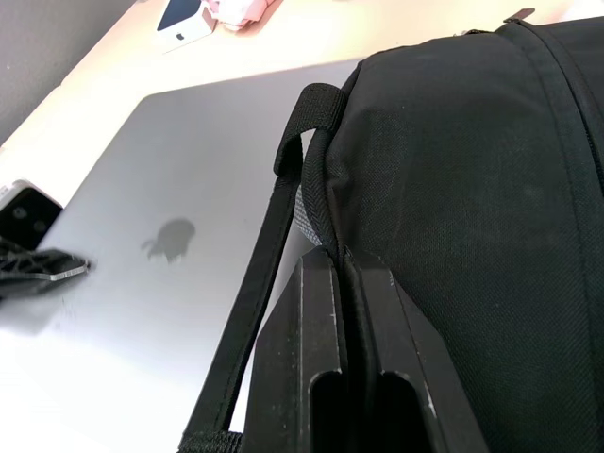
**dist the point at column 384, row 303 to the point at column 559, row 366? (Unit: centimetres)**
About 4.9 centimetres

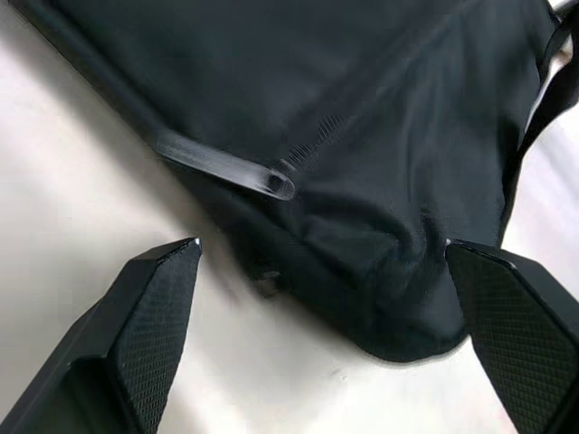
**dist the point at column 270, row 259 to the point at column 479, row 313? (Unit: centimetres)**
About 5.9 centimetres

